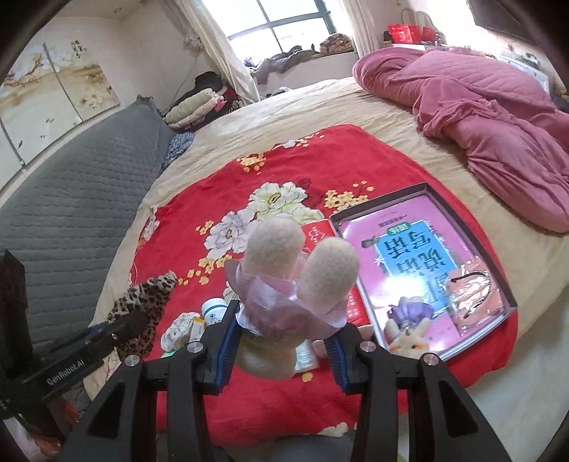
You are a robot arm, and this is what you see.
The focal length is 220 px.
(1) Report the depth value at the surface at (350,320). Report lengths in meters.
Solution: approx. 0.224 m
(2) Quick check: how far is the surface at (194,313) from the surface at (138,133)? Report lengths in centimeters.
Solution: approx. 144.6 cm
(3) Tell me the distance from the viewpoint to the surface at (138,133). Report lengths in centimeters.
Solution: approx. 112.5 cm
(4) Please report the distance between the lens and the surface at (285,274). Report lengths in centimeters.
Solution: approx. 9.1 cm
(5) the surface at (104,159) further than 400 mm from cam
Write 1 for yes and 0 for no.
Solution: 1
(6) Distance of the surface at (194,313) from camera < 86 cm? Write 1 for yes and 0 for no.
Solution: 1
